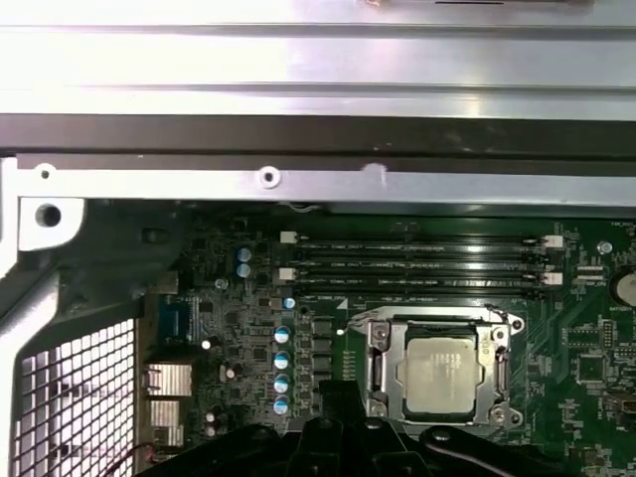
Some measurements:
Q1. In terms of distance to the camera, which is greater: the socket @ [437, 374] or the spot at pixel [201, 74]? Format: JSON
A1. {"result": "spot at pixel [201, 74]"}

Q2. From the camera, how far is the spot at pixel [585, 97]? Measure in centimeters. Format: JSON
A2. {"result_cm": 25.9}

Q3. How far does the camera sit from the spot at pixel [311, 349]? Measure in centimeters. Format: JSON
A3. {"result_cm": 23.2}

Q4. Which is the more faraway one, the spot at pixel [102, 32] or the spot at pixel [136, 455]? Format: JSON
A4. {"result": "spot at pixel [102, 32]"}

